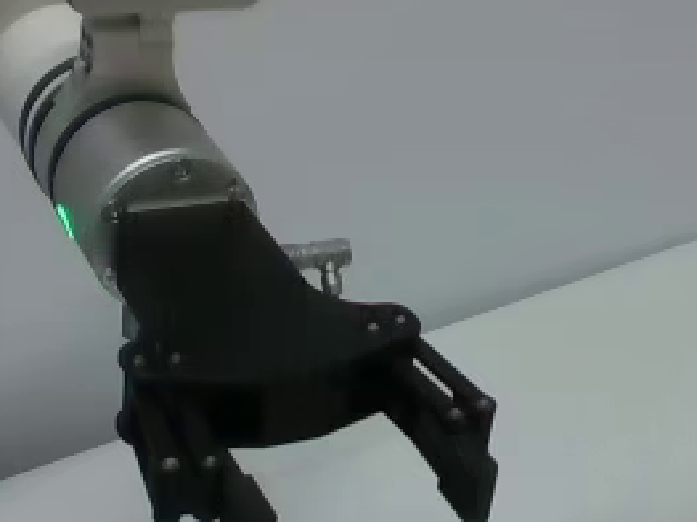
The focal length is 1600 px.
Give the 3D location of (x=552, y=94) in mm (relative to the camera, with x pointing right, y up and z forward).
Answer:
(122, 100, 956)

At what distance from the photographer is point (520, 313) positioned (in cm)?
94.7

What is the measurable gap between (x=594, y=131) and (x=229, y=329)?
527 mm

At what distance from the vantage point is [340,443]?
0.825 metres

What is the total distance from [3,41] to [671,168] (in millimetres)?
513

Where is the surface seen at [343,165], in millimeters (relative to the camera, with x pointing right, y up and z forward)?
(-3, 56, 939)

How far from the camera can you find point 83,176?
52.6cm

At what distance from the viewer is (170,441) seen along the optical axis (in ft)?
1.543

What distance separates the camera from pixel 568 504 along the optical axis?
0.689m

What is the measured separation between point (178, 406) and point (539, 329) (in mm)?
463

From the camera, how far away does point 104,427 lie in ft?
3.080

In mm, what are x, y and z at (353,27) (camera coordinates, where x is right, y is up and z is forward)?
(3, 133, 920)

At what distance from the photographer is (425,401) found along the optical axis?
49.4cm

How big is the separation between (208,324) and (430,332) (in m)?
0.479

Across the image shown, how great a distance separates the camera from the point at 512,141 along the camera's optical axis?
95.8 centimetres

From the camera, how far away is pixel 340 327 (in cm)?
49.5
